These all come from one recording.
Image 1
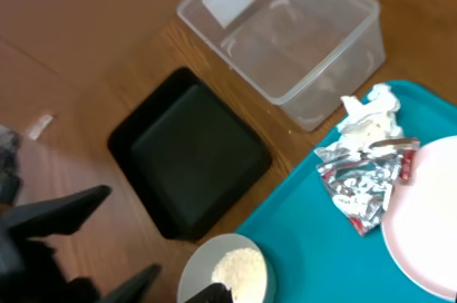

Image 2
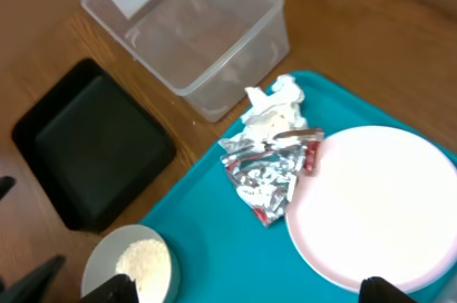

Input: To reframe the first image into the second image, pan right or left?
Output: Right.
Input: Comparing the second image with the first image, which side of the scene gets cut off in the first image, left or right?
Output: Right.
